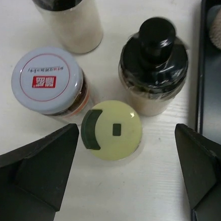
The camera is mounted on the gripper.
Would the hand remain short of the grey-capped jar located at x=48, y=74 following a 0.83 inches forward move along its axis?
Yes
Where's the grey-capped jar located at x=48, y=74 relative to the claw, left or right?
left
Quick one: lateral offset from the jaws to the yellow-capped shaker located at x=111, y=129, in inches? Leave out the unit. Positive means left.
0.4
